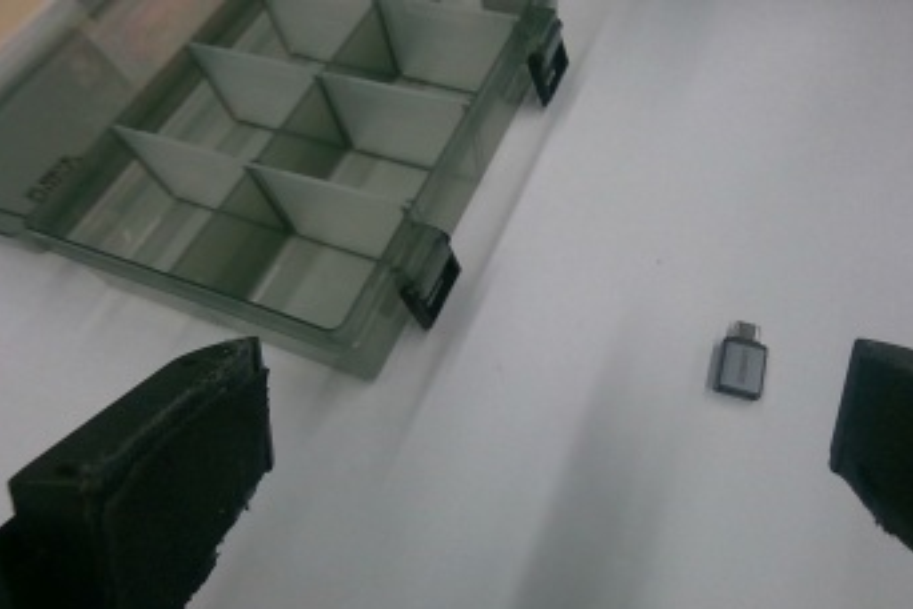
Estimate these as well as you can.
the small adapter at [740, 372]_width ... 15 millimeters.
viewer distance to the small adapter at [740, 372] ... 190 millimeters.
